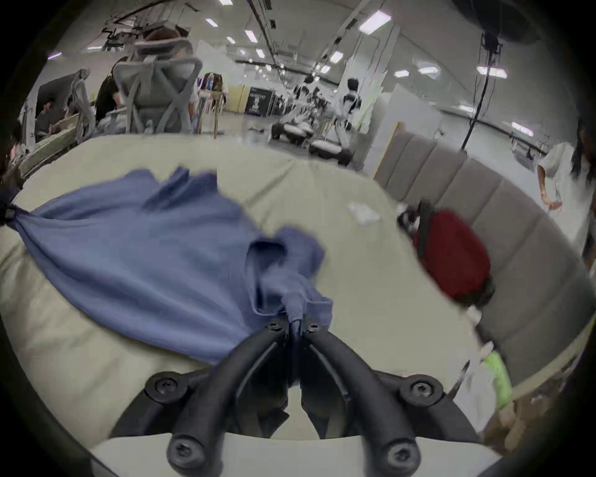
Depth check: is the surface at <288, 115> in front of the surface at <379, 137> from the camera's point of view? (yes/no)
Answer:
No
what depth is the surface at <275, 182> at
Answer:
0.488 m
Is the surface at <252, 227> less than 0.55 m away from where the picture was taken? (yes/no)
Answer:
Yes
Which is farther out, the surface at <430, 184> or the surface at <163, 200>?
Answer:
The surface at <430, 184>
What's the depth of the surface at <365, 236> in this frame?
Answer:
0.402 m
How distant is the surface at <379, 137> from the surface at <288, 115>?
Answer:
1.822 m
